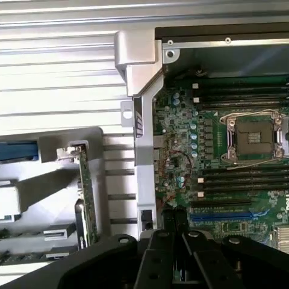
### Depth of the ram located at [23, 232] from the viewer?
A. 10.3 cm
B. 19.8 cm
C. 38.1 cm
D. 5.3 cm
C.

### What distance is the point at [163, 151] from the camera at?
A. 22.1 cm
B. 57.1 cm
C. 35.5 cm
C.

### Okay, the point at [80, 220] versus the point at [196, 188]: which one's closer to the camera?
A. the point at [196, 188]
B. the point at [80, 220]
B.

### How far is the point at [196, 188] located from the ram located at [23, 232]?
A. 28.1 cm
B. 17.6 cm
A.

### How far from the camera would you say the point at [63, 205] is?
A. 65.3 cm
B. 37.6 cm
B.

